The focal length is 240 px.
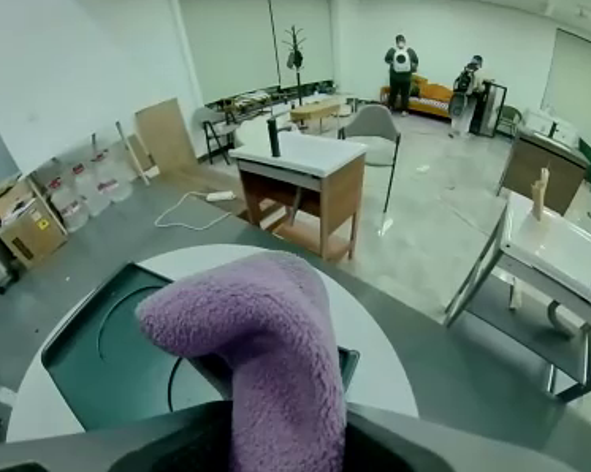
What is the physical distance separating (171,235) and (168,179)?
1.293m

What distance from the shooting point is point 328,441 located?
5.7 centimetres

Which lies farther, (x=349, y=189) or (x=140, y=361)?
(x=349, y=189)

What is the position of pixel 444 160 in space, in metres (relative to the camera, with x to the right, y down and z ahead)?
(1.932, -1.046, 2.909)

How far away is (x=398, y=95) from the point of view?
181.13 inches

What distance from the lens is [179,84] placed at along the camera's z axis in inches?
110.24

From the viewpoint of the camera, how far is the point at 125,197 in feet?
7.522

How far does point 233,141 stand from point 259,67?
142.3 cm

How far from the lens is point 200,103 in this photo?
122.52 inches

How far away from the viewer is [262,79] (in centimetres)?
384.1

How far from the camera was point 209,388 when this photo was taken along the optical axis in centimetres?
12.9

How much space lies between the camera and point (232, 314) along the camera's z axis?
2.89 inches

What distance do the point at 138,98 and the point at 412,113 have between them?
5.108 meters

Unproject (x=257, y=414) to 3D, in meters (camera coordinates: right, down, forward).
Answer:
(-0.012, 0.057, 0.063)

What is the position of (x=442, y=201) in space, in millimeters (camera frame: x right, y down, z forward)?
(1404, -368, 2147)

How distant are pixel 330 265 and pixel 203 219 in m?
0.994

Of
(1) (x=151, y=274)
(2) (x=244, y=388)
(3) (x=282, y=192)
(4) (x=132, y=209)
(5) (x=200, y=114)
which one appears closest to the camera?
(2) (x=244, y=388)

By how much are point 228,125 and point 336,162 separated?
9.145 ft

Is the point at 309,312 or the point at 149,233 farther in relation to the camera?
the point at 149,233

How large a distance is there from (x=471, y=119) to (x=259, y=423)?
5.354 m

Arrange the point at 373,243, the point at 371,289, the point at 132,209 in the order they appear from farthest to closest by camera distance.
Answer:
1. the point at 132,209
2. the point at 373,243
3. the point at 371,289

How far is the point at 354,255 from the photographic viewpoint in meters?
1.665

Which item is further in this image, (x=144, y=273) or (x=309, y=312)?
(x=144, y=273)
